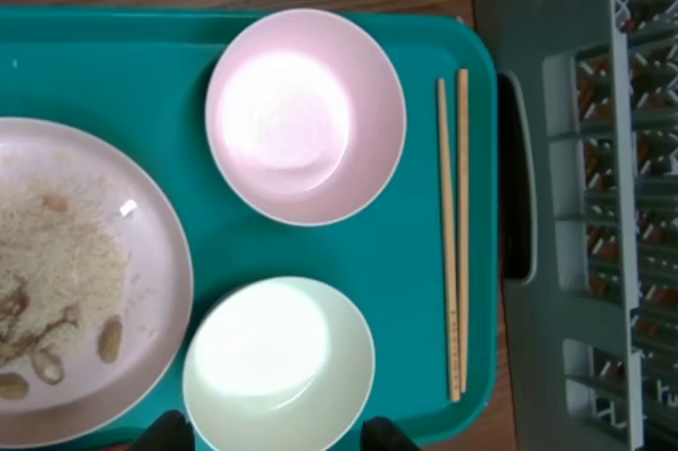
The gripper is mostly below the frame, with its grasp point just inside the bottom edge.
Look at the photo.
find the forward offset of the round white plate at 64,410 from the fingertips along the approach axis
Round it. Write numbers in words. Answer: seventeen centimetres
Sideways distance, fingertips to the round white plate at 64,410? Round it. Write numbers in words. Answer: left thirteen centimetres
